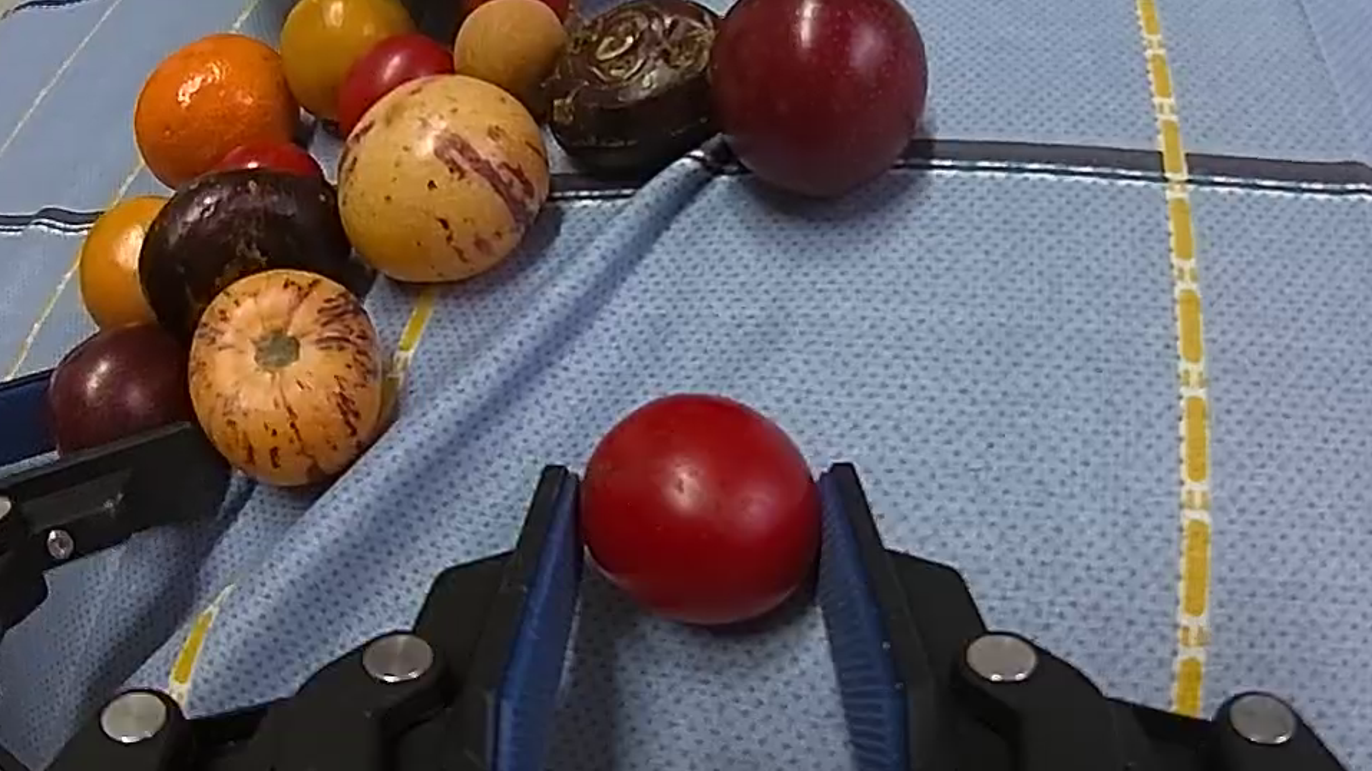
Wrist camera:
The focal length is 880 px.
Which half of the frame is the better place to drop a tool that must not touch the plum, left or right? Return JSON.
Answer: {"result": "right"}
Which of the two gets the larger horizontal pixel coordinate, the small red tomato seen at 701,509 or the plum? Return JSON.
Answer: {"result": "the small red tomato"}
